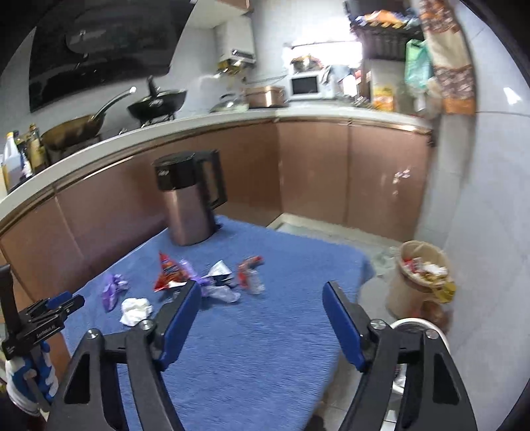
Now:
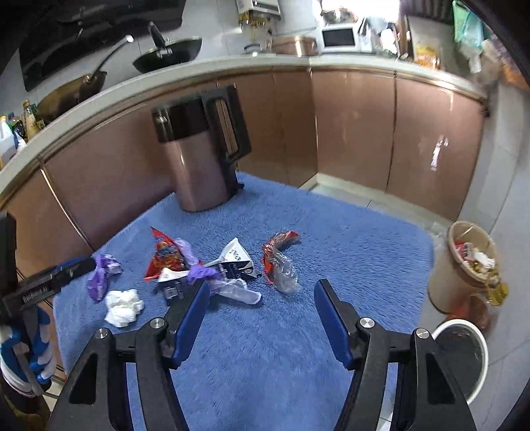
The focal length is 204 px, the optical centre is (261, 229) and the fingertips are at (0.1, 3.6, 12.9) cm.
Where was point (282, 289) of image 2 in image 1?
[253, 292]
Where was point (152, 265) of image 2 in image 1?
[159, 280]
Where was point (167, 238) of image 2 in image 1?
[171, 260]
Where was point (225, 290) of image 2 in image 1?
[214, 293]
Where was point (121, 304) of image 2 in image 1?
[135, 308]
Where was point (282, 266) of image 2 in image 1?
[253, 277]
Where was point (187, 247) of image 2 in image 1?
[189, 265]
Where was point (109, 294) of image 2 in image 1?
[124, 301]
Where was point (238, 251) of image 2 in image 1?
[222, 269]
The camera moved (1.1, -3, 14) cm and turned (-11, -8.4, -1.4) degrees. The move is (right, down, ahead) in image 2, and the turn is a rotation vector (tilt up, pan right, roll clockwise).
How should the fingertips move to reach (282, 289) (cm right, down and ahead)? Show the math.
Same point in image 1: (253, 292)
Lens distortion: small
Corrected for the turn = (253, 292) rotated by (11, 8.4, 1.4) degrees = (282, 251)
Parallax in y = 251 - 289 = -38 px
Pixels from centre = 251 - 229 = 22 px
Depth = (focal length × move down - pixels from centre × move ahead) / parallax = (204 × (-3) - 22 × 14) / (-38) = (-612 - 308) / (-38) = -920 / (-38) = 24.2 cm
Right of the camera ≈ 2.5 cm
Down from the camera ≈ 7.3 cm
From the fingertips = (right, down, depth) - fingertips = (2.5, 7.3, 24.2) - (0.1, 3.6, 12.9) = (2.4, 3.7, 11.3) cm
Between the fingers? no
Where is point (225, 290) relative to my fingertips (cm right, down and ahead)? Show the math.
Same point in image 1: (214, 293)
Lens distortion: small
Corrected for the turn = (214, 293) rotated by (11, 8.4, 1.4) degrees = (245, 250)
Parallax in y = 250 - 290 = -40 px
Pixels from centre = 250 - 229 = 21 px
Depth = (focal length × move down - pixels from centre × move ahead) / parallax = (204 × (-3) - 21 × 14) / (-40) = (-612 - 294) / (-40) = -906 / (-40) = 22.6 cm
Right of the camera ≈ -4.2 cm
Down from the camera ≈ 7.1 cm
From the fingertips = (right, down, depth) - fingertips = (-4.2, 7.1, 22.6) - (0.1, 3.6, 12.9) = (-4.3, 3.5, 9.7) cm
Between the fingers? no
